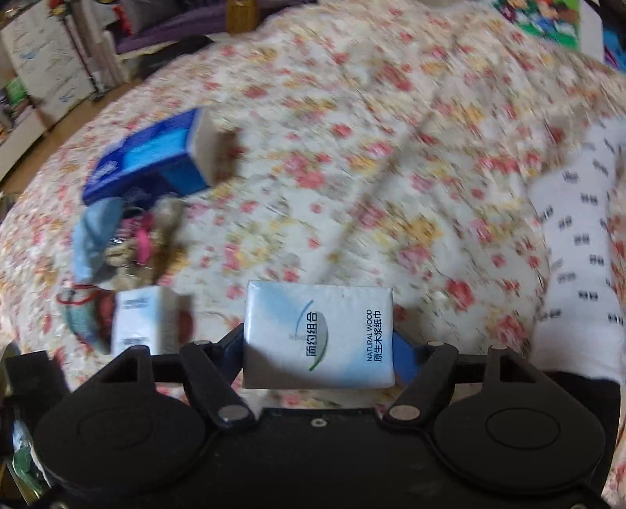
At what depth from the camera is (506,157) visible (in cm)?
25.3

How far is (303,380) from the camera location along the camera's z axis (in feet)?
0.354

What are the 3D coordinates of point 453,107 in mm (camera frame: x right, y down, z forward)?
(180, -206, 330)

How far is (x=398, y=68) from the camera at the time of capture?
1.149 feet

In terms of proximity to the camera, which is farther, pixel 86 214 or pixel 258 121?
pixel 258 121

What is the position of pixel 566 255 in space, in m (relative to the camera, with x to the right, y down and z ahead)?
(0.208, -0.003, 0.183)

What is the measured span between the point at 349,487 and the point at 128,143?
1.130ft

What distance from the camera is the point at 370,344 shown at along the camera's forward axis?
0.373ft

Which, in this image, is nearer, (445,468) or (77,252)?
(445,468)

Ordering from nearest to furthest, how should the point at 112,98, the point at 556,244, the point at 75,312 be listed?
the point at 75,312, the point at 556,244, the point at 112,98

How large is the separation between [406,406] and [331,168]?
23.2 centimetres

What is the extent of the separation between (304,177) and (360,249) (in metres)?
0.091

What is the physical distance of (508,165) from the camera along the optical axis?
24.6 centimetres

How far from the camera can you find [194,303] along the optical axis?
20.7 cm

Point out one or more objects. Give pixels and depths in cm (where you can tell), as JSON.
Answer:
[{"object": "white patterned cloth", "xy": [579, 251]}, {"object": "mask", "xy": [96, 235], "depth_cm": 20.0}]

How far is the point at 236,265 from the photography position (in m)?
0.217

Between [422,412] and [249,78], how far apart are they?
499mm

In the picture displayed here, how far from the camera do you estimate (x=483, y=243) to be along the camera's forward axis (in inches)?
8.35
